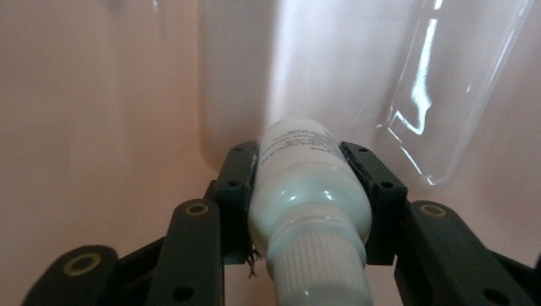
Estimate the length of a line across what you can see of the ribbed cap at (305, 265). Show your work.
Real size ≈ 2.0 cm
Edge pixels: (269, 265), (363, 265)
Size in the image = 363 − 269 = 94 px
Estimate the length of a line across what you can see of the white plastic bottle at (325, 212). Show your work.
Real size ≈ 3.1 cm
Edge pixels: (249, 212), (370, 212)
Size in the image = 370 − 249 = 121 px
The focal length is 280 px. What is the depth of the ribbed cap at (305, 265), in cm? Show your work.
Depth = focal length × real size / size in the image = 280 × 2.0 / 94 = 6.0 cm
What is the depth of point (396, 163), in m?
0.15
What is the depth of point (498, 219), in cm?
12.9
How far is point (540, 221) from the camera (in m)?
0.11
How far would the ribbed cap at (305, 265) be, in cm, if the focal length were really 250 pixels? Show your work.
Depth = focal length × real size / size in the image = 250 × 2.0 / 94 = 5.3 cm
